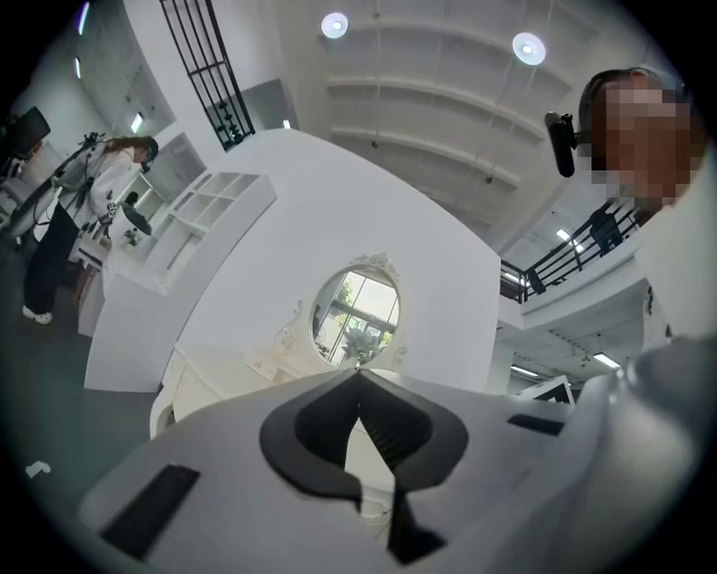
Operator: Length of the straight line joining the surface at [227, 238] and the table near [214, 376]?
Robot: roughly 92.7 centimeters
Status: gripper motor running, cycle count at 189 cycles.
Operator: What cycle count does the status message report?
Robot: The status message reports 189 cycles.
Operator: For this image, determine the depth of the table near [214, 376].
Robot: roughly 71.6 centimeters
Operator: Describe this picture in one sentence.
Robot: A fisheye view past a grey and black gripper shows a bright white room with a dressing table and mirror, a shelving unit, a person working at the left, and another person with a blurred face at the upper right.
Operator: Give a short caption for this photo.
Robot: Gripper facing a white vanity
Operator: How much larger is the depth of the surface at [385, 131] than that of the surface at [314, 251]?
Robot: roughly 261.0 centimeters
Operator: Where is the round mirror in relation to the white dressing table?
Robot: The round mirror is on top of the white dressing table, at its back.
